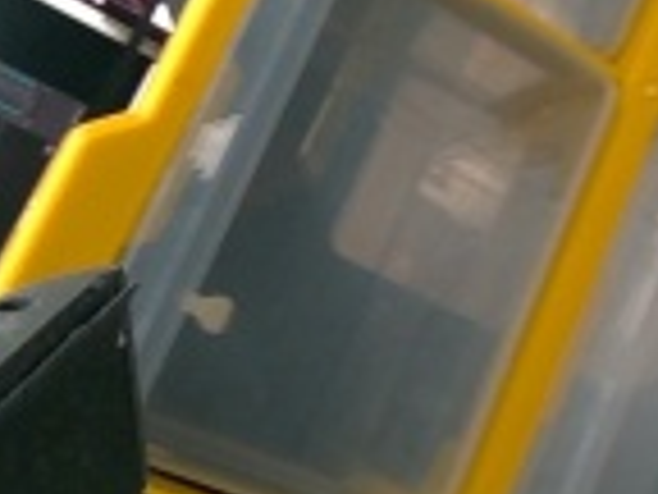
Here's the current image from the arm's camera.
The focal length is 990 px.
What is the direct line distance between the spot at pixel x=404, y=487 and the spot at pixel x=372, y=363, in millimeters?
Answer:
about 27 mm
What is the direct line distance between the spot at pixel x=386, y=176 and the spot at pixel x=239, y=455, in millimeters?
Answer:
about 64 mm
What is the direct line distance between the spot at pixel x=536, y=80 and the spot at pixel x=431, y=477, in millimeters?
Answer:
about 91 mm
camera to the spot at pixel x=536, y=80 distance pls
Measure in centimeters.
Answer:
about 22.0 cm
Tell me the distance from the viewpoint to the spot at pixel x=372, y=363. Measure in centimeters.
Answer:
about 20.7 cm
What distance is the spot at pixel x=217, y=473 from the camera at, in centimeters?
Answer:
about 19.7 cm
